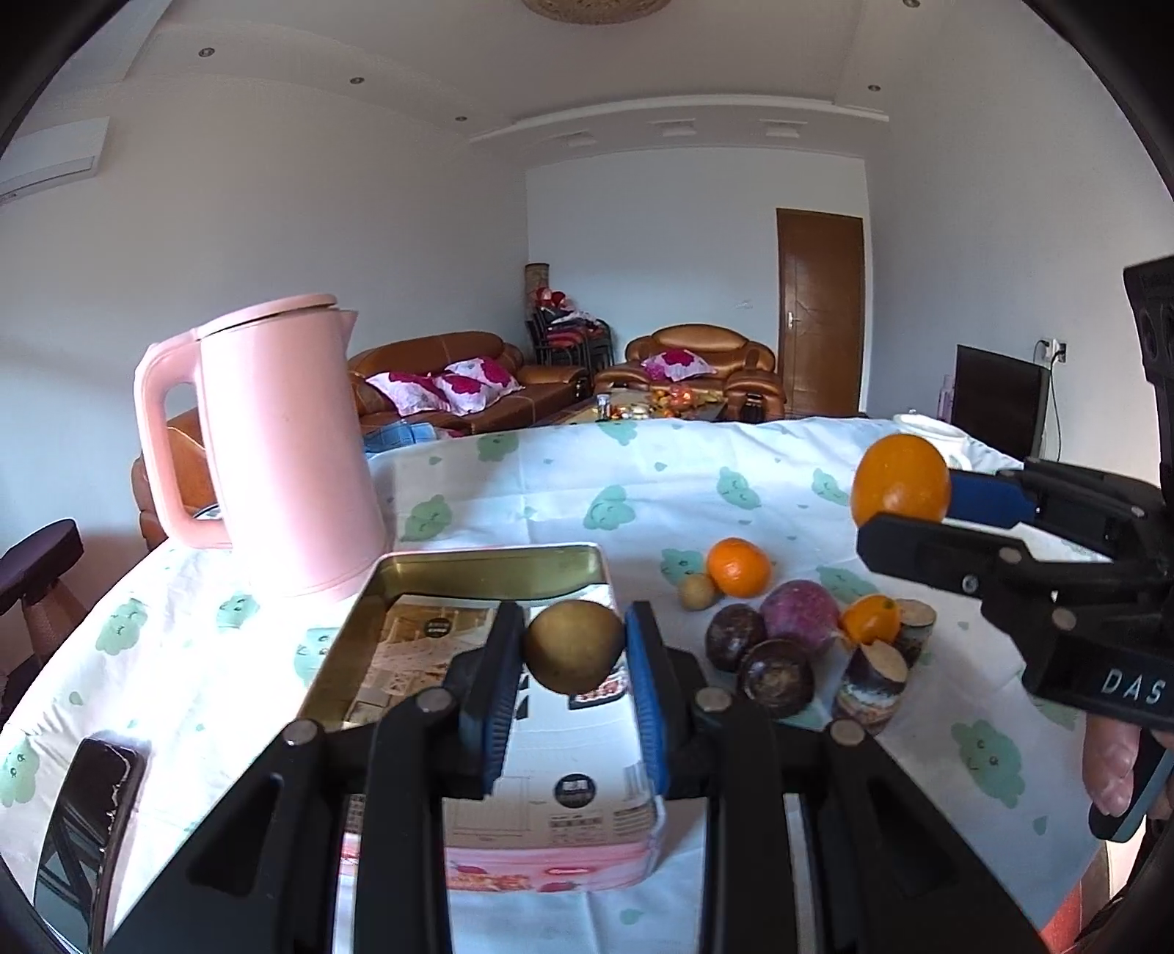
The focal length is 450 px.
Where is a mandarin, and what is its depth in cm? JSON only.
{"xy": [738, 566], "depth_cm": 28.2}
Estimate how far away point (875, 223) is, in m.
2.829
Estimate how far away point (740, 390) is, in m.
3.216
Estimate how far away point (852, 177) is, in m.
2.824
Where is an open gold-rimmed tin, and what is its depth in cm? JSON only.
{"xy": [485, 562], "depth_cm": 28.8}
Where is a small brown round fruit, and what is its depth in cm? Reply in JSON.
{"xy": [574, 646], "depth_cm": 10.5}
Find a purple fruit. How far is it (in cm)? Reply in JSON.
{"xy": [800, 613], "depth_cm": 21.7}
